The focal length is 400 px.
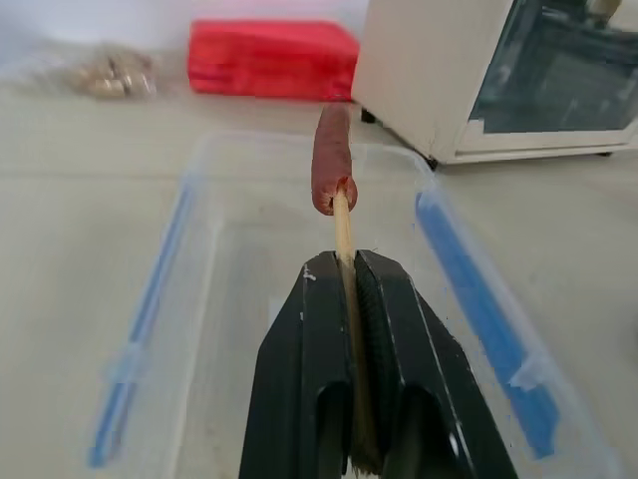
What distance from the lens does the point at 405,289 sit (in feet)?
0.239

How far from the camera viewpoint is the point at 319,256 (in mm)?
89

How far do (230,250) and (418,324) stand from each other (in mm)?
192

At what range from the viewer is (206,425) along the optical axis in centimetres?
15.7

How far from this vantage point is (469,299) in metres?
0.237

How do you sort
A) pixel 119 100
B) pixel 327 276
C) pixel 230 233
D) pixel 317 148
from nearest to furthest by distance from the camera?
pixel 327 276 → pixel 317 148 → pixel 230 233 → pixel 119 100

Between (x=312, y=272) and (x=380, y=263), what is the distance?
0.015m

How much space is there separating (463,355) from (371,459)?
2.3cm

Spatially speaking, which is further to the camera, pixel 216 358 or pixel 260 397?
pixel 216 358

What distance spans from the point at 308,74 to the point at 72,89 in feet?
0.877

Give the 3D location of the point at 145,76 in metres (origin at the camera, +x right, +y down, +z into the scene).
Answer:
(-0.190, -0.184, 0.430)

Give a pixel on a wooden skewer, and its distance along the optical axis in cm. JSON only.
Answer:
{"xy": [343, 223], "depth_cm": 10.5}

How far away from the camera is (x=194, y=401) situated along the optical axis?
164 millimetres

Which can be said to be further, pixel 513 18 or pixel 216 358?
pixel 513 18

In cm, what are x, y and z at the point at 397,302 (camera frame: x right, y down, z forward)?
(1.4, 1.1, 7.0)

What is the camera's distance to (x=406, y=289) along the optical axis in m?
0.073

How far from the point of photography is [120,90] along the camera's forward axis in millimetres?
425

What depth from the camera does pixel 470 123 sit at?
1.128 feet
